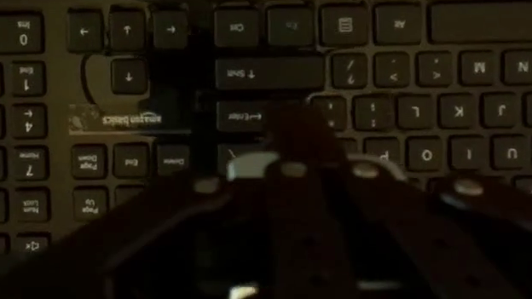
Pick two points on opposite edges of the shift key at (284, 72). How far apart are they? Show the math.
Physical size ≈ 4.8 cm
Endpoints: (215, 74), (324, 72)
Size in pixels = √((324 - 215)² + (74 - 72)²) = 109 px
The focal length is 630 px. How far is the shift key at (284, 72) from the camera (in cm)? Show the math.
Distance from the camera = focal length · physical size / size in pixels = 630 · 4.8 / 109 = 27.7 cm
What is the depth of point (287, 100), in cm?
27.7
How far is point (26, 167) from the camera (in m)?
0.280
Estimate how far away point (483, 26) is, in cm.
27.5
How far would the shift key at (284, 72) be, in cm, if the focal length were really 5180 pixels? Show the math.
Distance from the camera = focal length · physical size / size in pixels = 5180 · 4.8 / 109 = 228.1 cm
